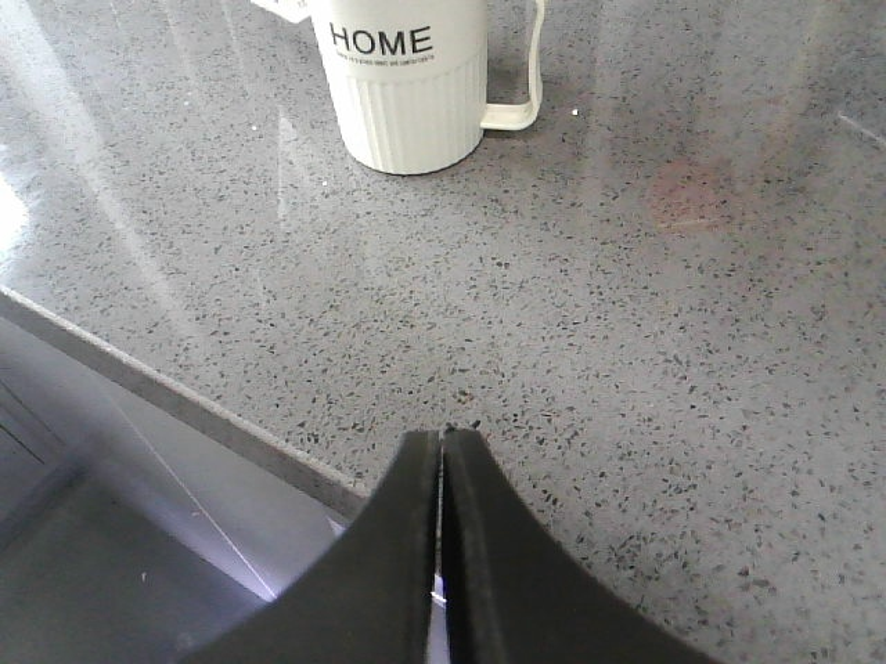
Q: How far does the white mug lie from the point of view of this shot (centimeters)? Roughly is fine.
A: 30
